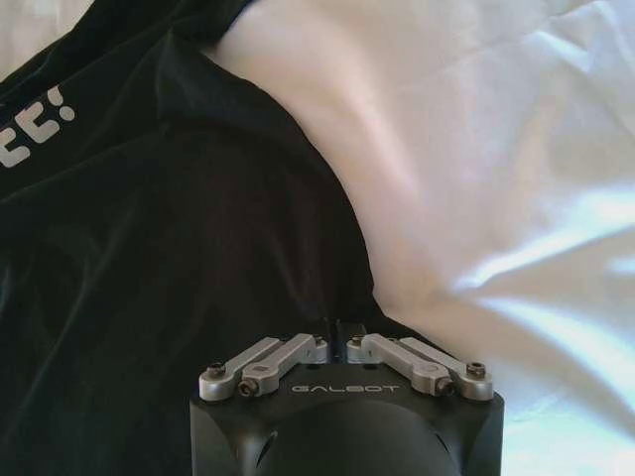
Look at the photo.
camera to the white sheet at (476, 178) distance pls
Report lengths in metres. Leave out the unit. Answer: 0.239
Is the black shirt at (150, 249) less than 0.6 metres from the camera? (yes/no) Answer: Yes
